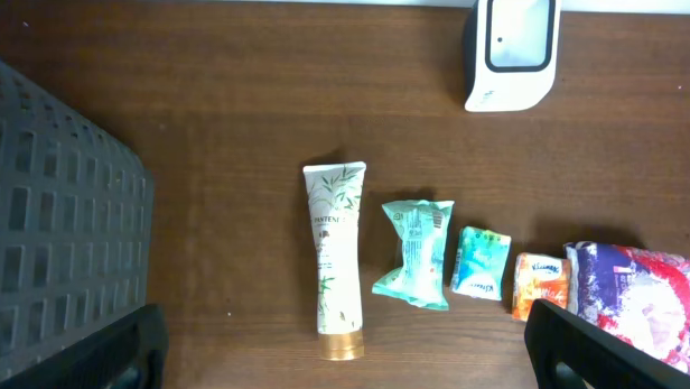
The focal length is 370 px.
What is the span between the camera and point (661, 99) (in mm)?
458

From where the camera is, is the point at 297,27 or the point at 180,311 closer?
the point at 180,311

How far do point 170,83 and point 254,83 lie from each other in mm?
106

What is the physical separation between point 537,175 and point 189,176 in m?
0.43

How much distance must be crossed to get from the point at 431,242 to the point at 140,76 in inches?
16.17

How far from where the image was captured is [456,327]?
42.3cm

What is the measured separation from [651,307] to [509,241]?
0.480ft

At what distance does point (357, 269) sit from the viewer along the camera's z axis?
0.41m

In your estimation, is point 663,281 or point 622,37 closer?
point 663,281

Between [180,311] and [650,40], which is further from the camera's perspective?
[650,40]

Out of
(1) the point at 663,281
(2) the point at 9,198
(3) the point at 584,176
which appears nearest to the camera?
(2) the point at 9,198

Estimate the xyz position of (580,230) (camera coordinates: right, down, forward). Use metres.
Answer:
(0.288, 0.044, 0.437)

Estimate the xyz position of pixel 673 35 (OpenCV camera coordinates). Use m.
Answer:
(0.433, -0.210, 0.468)

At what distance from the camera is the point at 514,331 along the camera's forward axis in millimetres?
423

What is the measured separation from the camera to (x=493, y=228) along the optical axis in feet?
1.44

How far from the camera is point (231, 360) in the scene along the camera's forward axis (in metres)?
0.42

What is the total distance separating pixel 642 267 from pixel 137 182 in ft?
1.79

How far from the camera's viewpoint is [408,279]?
382 millimetres

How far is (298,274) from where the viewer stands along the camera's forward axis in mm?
430

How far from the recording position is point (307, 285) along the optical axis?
42.9 centimetres

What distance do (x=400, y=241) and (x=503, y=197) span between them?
141 mm

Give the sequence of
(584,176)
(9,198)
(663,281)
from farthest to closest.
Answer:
1. (584,176)
2. (663,281)
3. (9,198)

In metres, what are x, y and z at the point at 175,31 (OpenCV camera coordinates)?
(-0.218, -0.209, 0.467)
